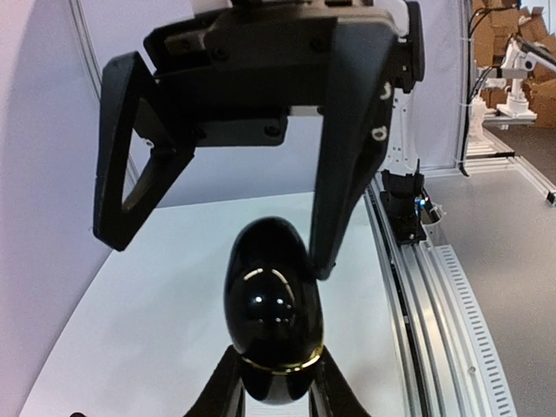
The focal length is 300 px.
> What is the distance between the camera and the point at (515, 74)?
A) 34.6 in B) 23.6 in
B) 23.6 in
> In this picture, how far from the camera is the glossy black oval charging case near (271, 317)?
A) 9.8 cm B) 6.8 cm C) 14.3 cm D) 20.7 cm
B) 6.8 cm
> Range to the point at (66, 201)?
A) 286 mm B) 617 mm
B) 617 mm
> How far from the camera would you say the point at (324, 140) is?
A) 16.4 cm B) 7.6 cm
B) 7.6 cm
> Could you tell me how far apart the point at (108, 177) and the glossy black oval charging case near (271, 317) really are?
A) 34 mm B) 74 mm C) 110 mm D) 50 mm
B) 74 mm
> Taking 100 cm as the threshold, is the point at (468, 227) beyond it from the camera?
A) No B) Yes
A) No
